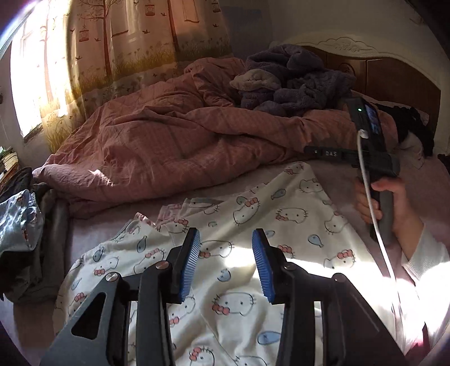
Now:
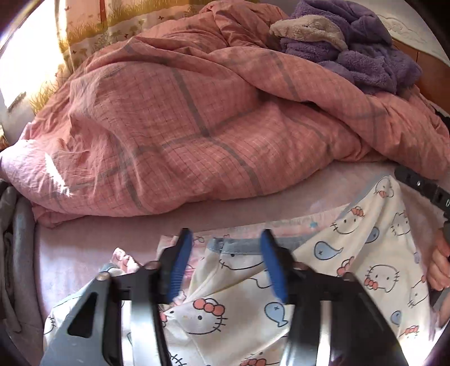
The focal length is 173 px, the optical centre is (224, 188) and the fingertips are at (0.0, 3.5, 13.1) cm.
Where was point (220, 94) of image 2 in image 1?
[191, 136]
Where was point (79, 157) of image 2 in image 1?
[117, 169]
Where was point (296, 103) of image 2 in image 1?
[235, 135]
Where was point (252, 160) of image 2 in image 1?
[205, 165]
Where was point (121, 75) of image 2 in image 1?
[141, 128]
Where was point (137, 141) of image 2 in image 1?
[152, 159]
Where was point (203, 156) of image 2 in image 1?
[182, 165]
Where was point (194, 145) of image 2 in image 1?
[178, 161]
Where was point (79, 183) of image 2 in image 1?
[119, 179]
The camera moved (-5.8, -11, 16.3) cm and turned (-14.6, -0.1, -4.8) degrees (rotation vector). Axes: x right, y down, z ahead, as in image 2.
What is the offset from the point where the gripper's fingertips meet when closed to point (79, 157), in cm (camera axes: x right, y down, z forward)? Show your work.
Same point in image 1: (117, 169)
Lens distortion: large, but it has little effect on this depth
With the camera's turn undone = (117, 169) rotated by (14.6, 0.1, 4.8) degrees = (114, 112)
Disparity in y = 112 - 157 = -45 px
Pixels from centre = 112 - 188 = -76 px
Depth = (focal length * move down - pixels from centre * move ahead) / disparity = (173 * (-11) - (-76) * 16.3) / (-45) = (-1903 - (-1238.8)) / (-45) = -664.2 / (-45) = 14.8 cm
Right of the camera ~ -16.9 cm
Down from the camera ~ -3.5 cm
Offset = (right, down, depth) - fingertips = (-16.9, -3.5, 14.8) - (0.0, 3.5, 13.1) = (-16.9, -7.0, 1.7) cm
If I closed now, would that point be between the fingertips? no
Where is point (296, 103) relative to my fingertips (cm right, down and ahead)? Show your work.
Same point in image 1: (235, 135)
Lens distortion: too large to triangulate
Estimated depth ~ 21.1 cm
Right of the camera ~ 10.3 cm
Down from the camera ~ -12.1 cm
Offset = (right, down, depth) - fingertips = (10.3, -12.1, 21.1) - (0.0, 3.5, 13.1) = (10.3, -15.6, 8.0) cm
If I closed now, would that point be between the fingertips? no
